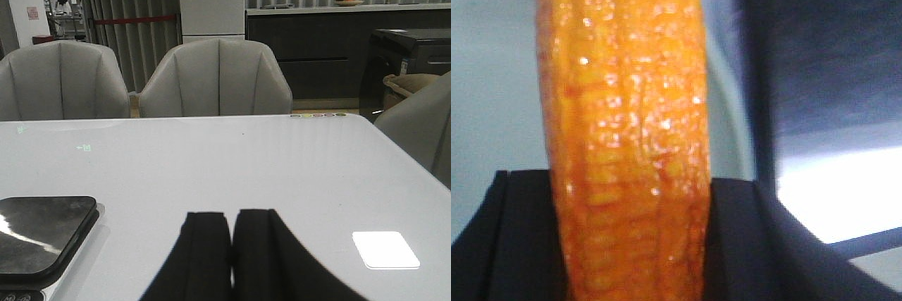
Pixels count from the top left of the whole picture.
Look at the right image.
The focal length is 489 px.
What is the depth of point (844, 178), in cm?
17.2
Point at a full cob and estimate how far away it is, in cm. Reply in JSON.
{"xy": [627, 113], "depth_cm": 9.0}
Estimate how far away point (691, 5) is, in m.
0.098
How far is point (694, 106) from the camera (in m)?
0.097
